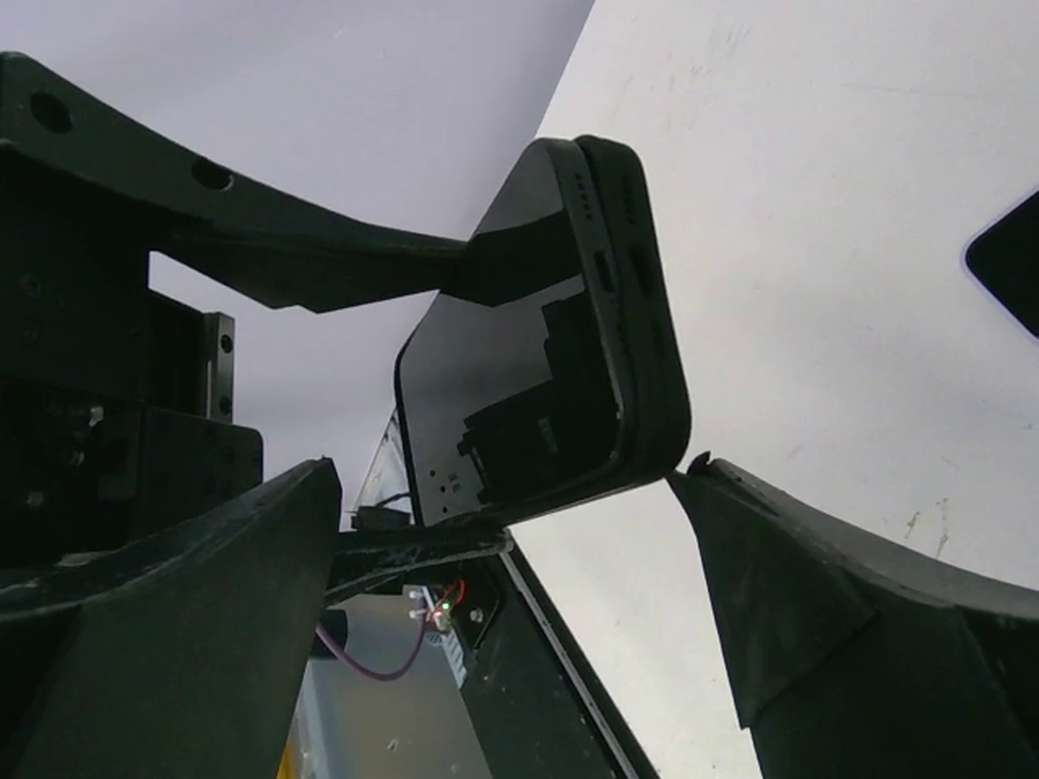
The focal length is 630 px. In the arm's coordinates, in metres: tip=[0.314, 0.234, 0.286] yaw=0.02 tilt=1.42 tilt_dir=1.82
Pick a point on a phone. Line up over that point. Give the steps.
Phone: at (543, 398)
Where the gripper would land: (515, 468)
Gap right in the image ≈ 0.020 m
Gap up in the image ≈ 0.009 m
Image right, in the arm's axes = (cos(yaw), sin(yaw)) = (cos(0.02), sin(0.02)) = (1.000, 0.020)
Image up, in the arm's axes = (-sin(yaw), cos(yaw)) = (-0.020, 1.000)
Move = gap right × image right + gap up × image up = 0.020 × (1.000, 0.020) + 0.009 × (-0.020, 1.000) = (0.020, 0.009) m
New position = tip + move = (0.314, 0.234) + (0.020, 0.009) = (0.334, 0.243) m
Distance to move = √(0.020² + 0.009²) = 0.022 m
Lined up before the move (within 0.02 m)? 0.022 ≥ 0.02, so no
